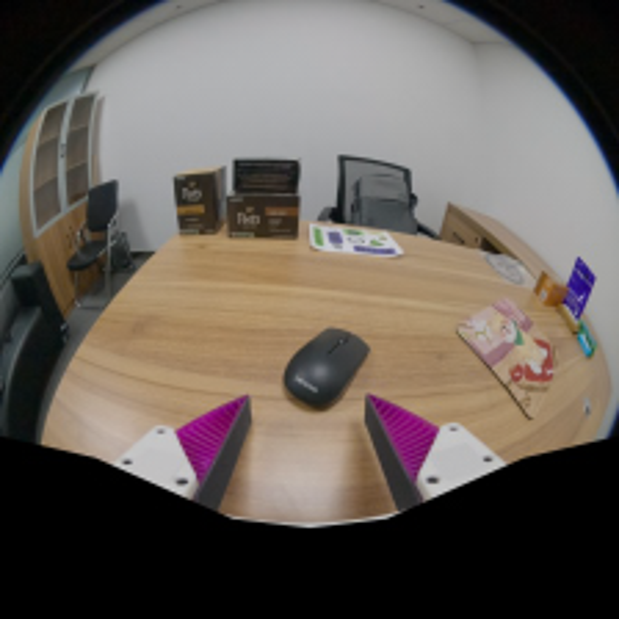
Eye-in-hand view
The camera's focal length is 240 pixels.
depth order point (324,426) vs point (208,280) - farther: Point (208,280)
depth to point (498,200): 1181 millimeters
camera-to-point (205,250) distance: 433 millimeters
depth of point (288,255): 437 millimeters
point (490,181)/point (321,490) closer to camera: Point (321,490)
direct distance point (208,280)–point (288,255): 154 millimeters
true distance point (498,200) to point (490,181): 199 millimeters
